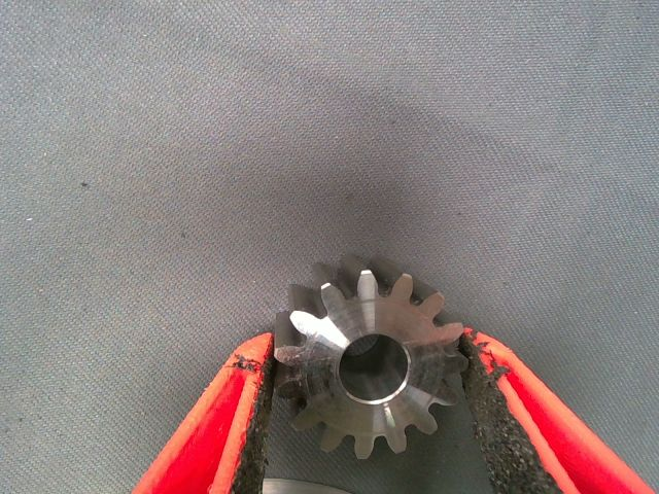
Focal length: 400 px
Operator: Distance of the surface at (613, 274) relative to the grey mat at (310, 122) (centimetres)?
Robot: 9.3 cm
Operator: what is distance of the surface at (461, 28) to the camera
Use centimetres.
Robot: 9.6 cm
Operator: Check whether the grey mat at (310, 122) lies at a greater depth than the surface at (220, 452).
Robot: yes
